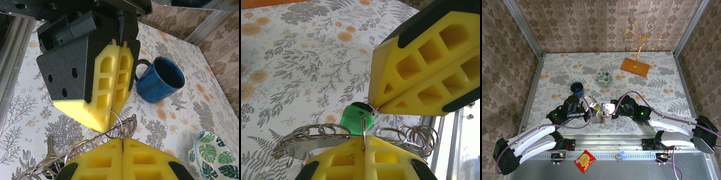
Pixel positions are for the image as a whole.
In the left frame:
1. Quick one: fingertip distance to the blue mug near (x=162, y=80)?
0.23 m
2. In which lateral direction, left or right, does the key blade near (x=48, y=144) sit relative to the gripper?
left
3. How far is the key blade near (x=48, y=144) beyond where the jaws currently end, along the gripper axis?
0.10 m
